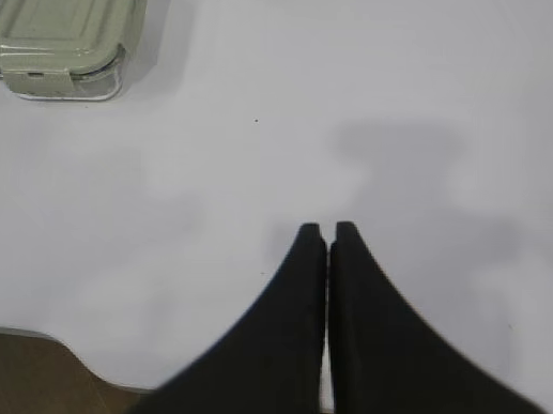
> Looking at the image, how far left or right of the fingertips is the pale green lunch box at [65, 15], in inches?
left: 7in
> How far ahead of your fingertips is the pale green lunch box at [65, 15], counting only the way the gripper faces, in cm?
31cm
